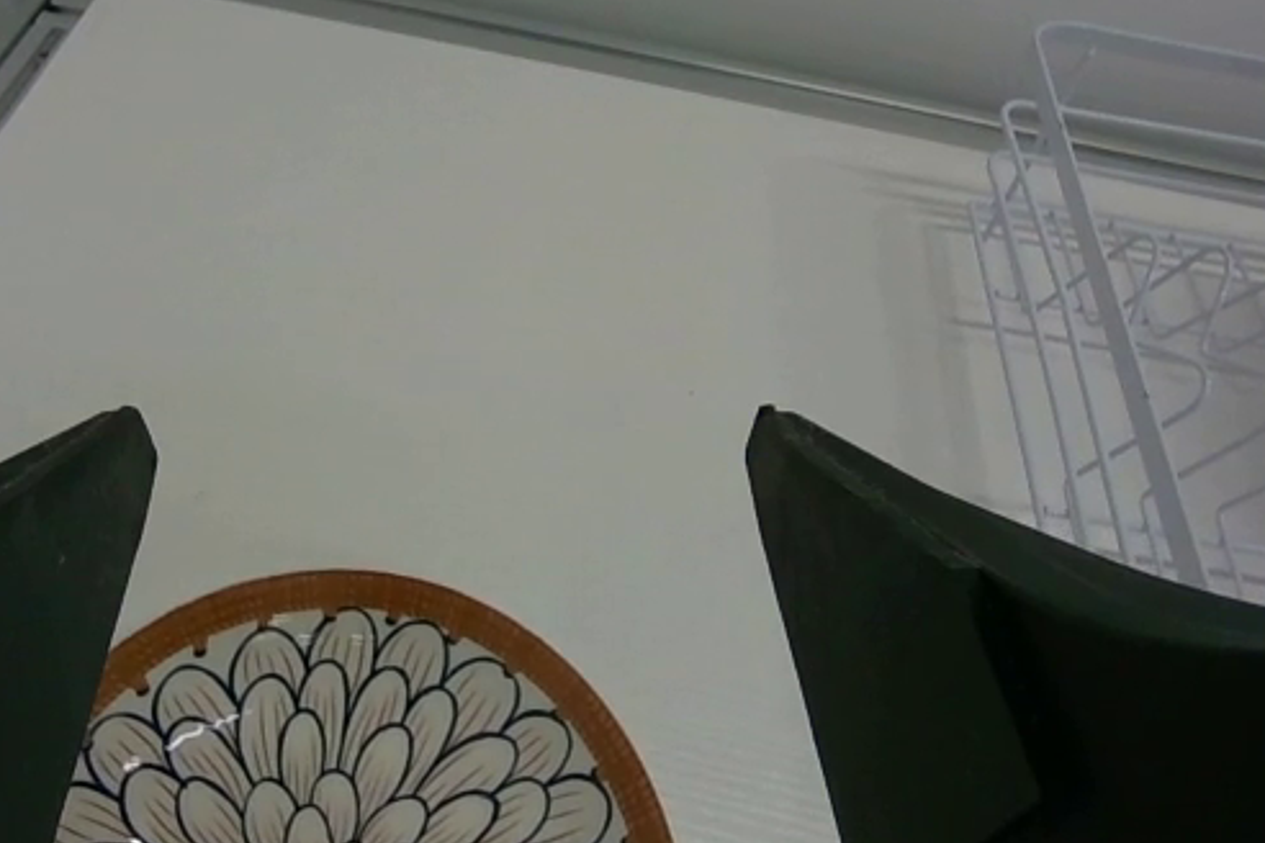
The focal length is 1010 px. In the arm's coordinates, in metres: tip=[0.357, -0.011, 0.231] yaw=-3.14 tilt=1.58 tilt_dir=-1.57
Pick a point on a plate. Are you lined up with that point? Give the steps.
Plate: at (345, 746)
Where the gripper would land if lowered vertically: (384, 820)
Offset right in the image ≈ -0.014 m
Offset up in the image ≈ 0.022 m
Image right, in the arm's axes = (cos(yaw), sin(yaw)) = (cos(-3.14), sin(-3.14)) = (-1.000, -0.002)
Image up, in the arm's axes = (-sin(yaw), cos(yaw)) = (0.002, -1.000)
Move = offset right · image right + offset up · image up = -0.014 · (-1.000, -0.002) + 0.022 · (0.002, -1.000) = (0.014, -0.022) m
Target = tip + move = (0.357, -0.011) + (0.014, -0.022) = (0.371, -0.033) m
Length of the move = √(0.014² + (-0.022)²) = 0.026 m
Lined up (within 0.02 m)? 0.026 ≥ 0.02, so no
